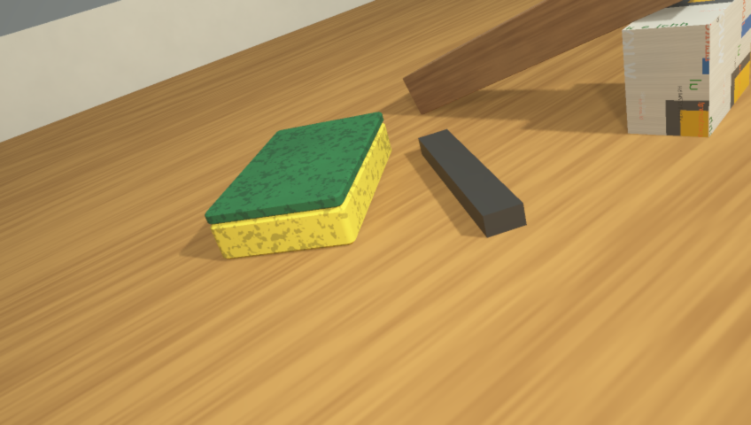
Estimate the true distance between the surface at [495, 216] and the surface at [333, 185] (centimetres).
7.4

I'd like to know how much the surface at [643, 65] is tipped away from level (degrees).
90

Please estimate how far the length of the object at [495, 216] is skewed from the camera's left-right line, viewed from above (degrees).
79

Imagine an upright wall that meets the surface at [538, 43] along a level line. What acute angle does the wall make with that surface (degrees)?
0

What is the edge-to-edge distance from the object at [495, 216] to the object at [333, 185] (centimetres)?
1.9

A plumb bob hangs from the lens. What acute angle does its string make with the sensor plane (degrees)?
27

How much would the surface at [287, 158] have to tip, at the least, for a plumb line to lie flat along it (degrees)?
90

